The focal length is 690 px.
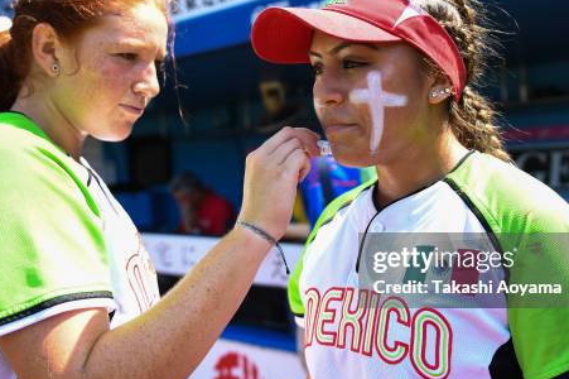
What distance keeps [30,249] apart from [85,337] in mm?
139

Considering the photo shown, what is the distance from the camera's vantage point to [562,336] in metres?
1.05

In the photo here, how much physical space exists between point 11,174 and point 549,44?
4.62 meters

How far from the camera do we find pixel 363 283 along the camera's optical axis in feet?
4.22

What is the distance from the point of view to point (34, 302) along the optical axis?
2.97ft

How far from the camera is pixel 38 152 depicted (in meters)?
1.05

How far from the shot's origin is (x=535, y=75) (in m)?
5.83

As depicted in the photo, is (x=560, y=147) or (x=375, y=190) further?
(x=560, y=147)

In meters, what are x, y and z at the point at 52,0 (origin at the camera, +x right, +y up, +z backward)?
(-0.38, 0.31, -1.14)

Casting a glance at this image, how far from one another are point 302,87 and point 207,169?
8.29 ft

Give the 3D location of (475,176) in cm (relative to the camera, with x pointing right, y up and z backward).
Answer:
(34, 2, -124)

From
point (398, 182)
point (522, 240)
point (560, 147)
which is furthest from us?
point (560, 147)

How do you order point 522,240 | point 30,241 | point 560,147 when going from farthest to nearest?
point 560,147
point 522,240
point 30,241

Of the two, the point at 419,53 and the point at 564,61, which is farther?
the point at 564,61

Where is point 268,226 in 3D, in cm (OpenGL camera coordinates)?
(-2, -6, -102)

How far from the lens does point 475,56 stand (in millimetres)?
1345

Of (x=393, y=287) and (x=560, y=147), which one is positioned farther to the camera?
(x=560, y=147)

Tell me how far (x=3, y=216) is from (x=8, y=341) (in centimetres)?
17

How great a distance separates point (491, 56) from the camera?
1500 mm

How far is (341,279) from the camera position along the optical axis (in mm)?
1328

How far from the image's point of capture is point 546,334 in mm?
1056

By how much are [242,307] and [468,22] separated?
286 cm

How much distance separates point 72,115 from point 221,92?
610cm
